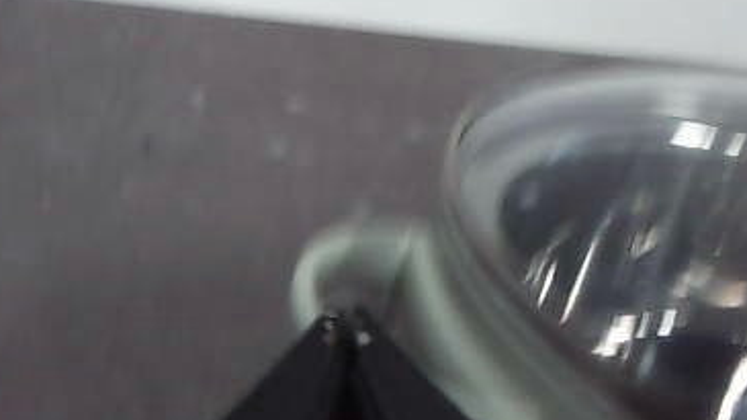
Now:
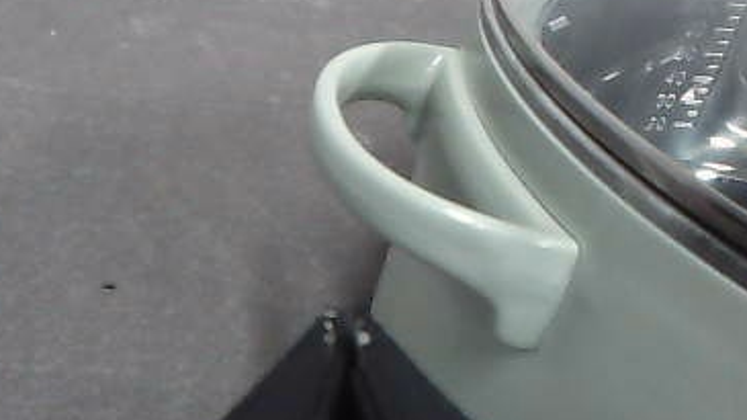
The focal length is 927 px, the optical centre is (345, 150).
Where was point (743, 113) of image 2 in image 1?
[697, 265]
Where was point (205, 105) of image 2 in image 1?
[191, 267]
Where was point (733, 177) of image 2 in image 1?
[687, 330]
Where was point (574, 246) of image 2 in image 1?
out of view
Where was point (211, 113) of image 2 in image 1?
[197, 276]
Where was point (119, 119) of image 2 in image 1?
[109, 285]
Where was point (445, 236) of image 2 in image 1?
hidden
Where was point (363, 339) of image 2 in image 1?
on the gripper
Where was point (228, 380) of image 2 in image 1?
out of view
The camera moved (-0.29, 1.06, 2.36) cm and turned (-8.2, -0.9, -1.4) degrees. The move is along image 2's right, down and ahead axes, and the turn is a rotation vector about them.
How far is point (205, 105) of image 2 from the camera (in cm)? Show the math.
In image 1: (191, 267)
Lens distortion: small
Corrected for the turn = (191, 267) rotated by (8.2, 0.9, 1.4) degrees = (206, 130)
Parallax in y = 130 - 105 = 25 px
Pixels from centre = 130 - 150 = -20 px
Depth = (focal length × move down - pixels from centre × move ahead) / parallax = (927 × 1.06 - (-20) × 2.36) / 25 = (982.62 - (-47.2)) / 25 = 1029.82 / 25 = 41.2 cm
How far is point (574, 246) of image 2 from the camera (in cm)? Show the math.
In image 1: out of view, so can't triangulate
Estimated depth ≈ 17.2 cm
